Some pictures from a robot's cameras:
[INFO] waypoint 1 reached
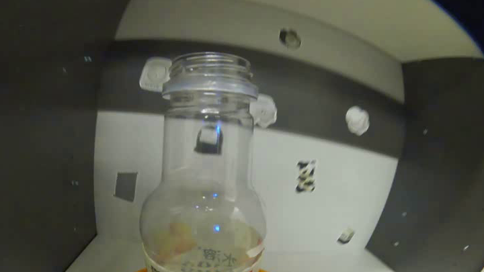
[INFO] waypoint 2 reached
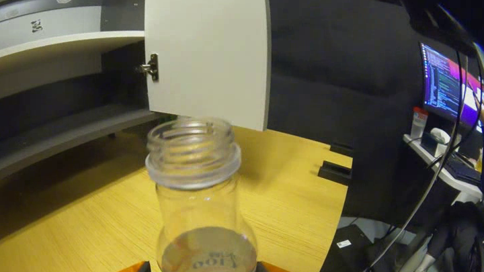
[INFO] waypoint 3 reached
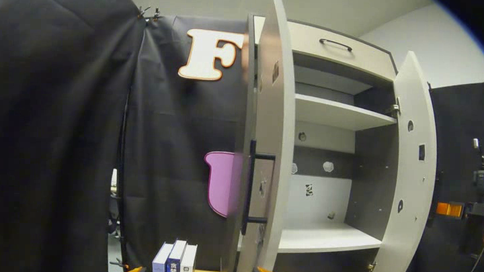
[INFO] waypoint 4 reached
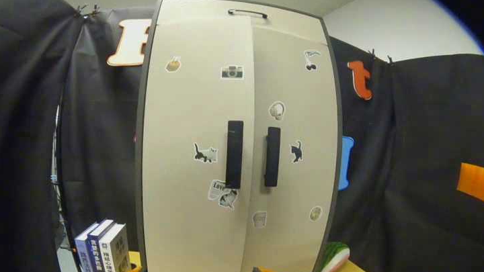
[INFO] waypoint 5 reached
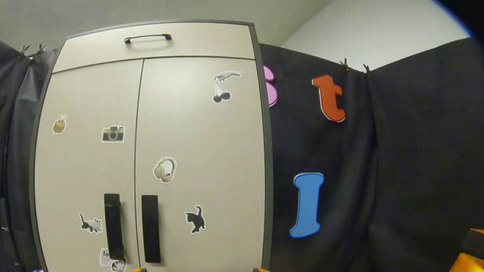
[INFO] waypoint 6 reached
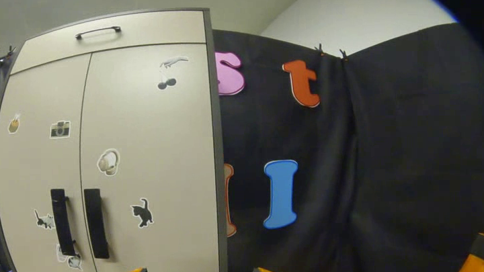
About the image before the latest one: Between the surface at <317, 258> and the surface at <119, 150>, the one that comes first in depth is the surface at <119, 150>.
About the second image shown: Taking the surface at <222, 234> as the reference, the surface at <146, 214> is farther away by eight inches.
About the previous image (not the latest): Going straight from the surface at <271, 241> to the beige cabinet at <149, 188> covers eleven inches.
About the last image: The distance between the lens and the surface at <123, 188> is thirteen inches.
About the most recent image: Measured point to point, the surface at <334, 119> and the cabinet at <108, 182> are thirty-nine inches apart.
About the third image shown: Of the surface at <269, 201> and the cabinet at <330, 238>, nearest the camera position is the surface at <269, 201>.
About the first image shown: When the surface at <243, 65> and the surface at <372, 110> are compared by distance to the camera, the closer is the surface at <243, 65>.
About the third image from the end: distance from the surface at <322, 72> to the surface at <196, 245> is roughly twenty-five inches
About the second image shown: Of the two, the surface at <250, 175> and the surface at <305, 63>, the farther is the surface at <305, 63>.
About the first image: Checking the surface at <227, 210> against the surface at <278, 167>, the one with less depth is the surface at <227, 210>.
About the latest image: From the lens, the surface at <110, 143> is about thirteen inches away.
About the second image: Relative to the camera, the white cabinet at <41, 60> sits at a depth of eleven inches.
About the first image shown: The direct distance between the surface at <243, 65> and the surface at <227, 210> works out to three inches.
